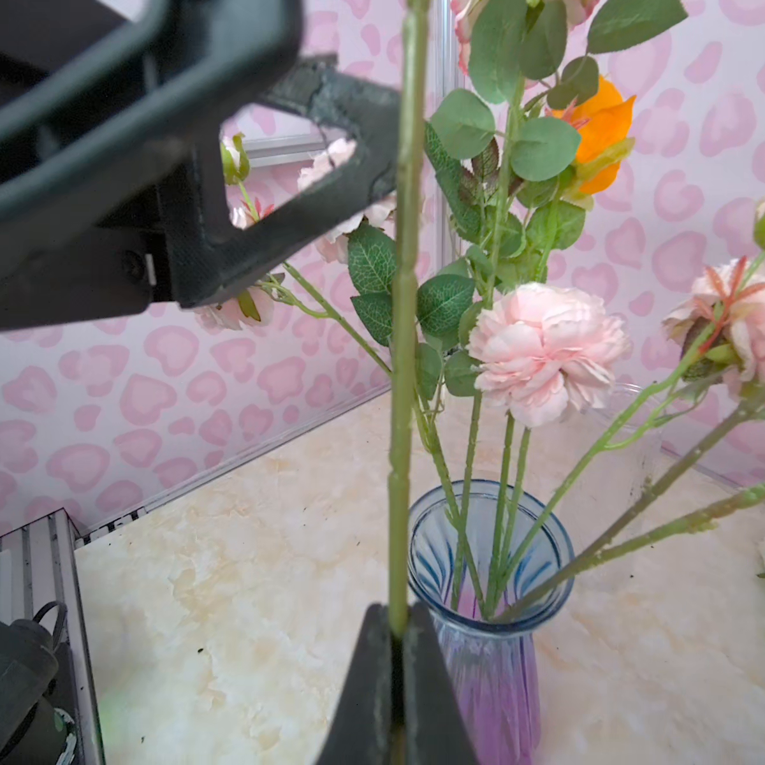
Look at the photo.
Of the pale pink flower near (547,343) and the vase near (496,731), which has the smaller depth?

pale pink flower

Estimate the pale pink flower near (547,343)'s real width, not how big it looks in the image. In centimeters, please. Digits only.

6.9

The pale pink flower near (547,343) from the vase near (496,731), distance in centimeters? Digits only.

25.5

